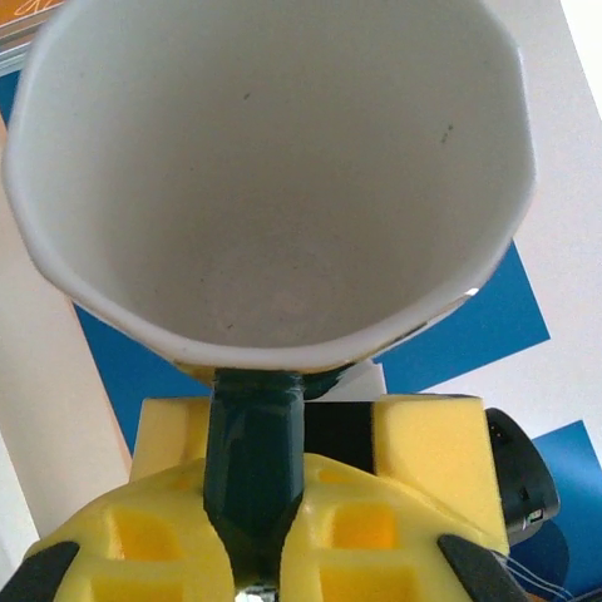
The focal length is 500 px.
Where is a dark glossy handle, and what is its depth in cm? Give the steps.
Location: (256, 432)
Opposite edges: (205, 477), (303, 480)
Size in pixels = √((303 − 205)² + (480 − 477)²) = 98 px
Physical size ≈ 1.5 cm
Distance from the camera = focal length × physical size ÷ size in pixels = 500 × 1.5 ÷ 98 = 7.7 cm
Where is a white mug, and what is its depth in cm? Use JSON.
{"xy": [270, 184], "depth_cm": 13.2}
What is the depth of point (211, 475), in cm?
7.4
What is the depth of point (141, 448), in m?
0.124
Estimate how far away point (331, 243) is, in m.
0.133
